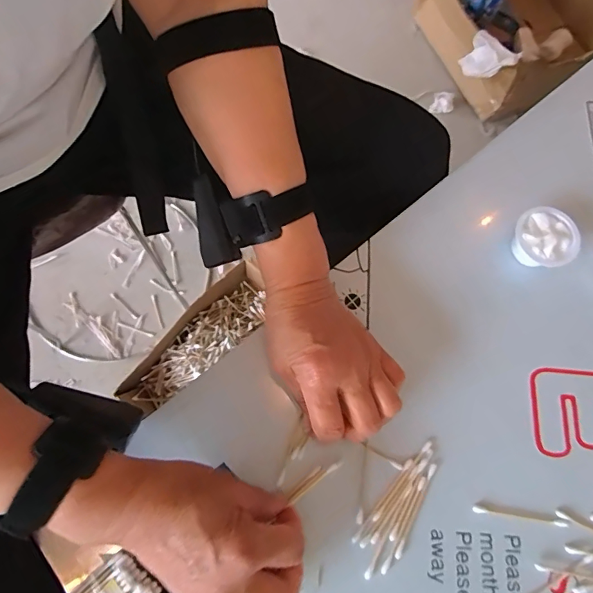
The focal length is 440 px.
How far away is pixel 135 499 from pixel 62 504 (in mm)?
37

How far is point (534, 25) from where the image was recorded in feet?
3.44

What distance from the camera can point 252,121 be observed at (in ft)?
0.93

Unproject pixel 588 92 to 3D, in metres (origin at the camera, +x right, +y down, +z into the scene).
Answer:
(0.307, -0.215, 0.460)

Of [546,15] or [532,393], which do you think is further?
[546,15]

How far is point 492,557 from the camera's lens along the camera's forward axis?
1.065 ft

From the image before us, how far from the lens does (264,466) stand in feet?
1.10

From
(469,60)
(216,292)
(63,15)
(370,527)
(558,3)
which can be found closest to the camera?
(63,15)

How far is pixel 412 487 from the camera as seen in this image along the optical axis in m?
0.33

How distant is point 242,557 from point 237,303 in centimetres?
59.0

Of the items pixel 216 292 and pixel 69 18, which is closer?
pixel 69 18

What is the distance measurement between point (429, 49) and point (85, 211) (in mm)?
973

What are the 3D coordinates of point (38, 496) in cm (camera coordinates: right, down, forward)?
(-13.7, 10.6, 23.3)

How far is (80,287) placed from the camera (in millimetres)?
832

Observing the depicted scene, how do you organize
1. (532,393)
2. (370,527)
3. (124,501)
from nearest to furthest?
(124,501), (370,527), (532,393)

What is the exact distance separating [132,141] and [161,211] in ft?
0.24

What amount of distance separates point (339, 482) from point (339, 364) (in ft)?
0.33

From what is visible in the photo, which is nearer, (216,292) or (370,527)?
(370,527)

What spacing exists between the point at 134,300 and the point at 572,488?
723 mm

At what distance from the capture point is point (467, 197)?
1.415ft

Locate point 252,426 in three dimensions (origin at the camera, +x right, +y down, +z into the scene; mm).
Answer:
(-35, 102, 346)

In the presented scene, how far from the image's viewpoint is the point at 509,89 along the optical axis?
0.87 m

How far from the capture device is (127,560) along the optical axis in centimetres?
30.6
